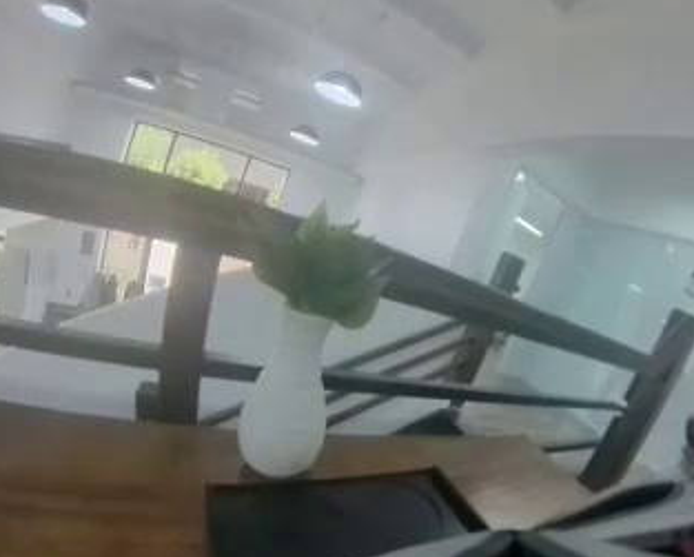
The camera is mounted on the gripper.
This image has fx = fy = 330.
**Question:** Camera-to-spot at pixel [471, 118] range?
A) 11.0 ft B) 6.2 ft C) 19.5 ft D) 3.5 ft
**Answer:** A

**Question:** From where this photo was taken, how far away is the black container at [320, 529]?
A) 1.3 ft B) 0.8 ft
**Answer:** B

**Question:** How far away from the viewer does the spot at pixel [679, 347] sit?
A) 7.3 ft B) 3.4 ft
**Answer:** B

